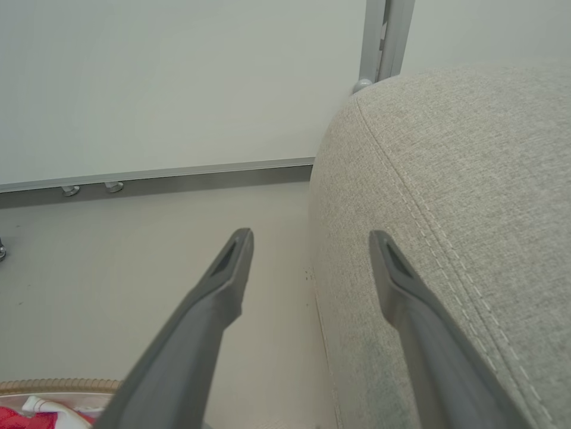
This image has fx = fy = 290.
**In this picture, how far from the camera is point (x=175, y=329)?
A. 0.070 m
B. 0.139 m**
A.

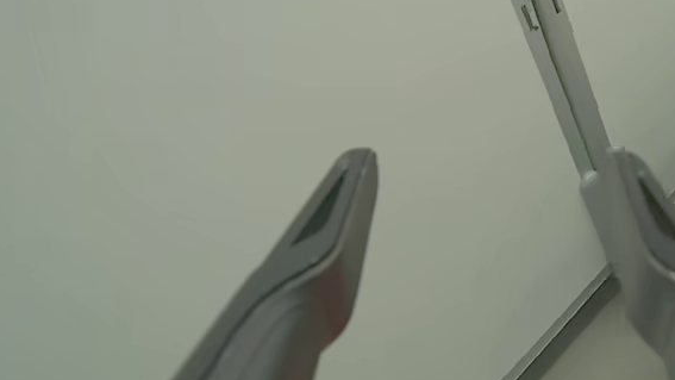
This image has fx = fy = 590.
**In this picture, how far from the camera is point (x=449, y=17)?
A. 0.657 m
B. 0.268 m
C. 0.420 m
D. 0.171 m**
A.

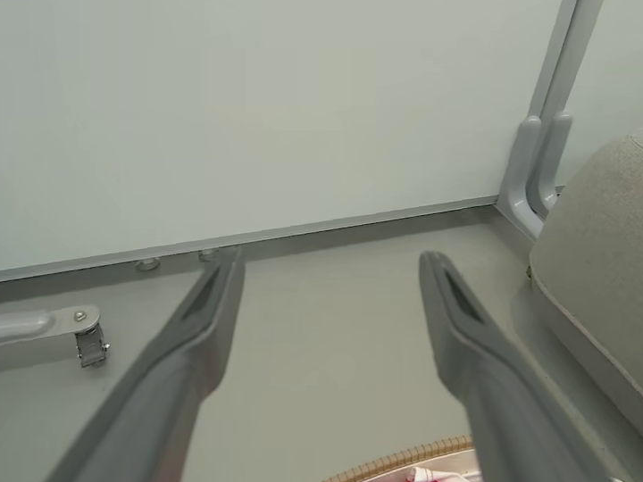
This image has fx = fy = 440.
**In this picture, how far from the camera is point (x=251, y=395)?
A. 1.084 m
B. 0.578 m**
B.

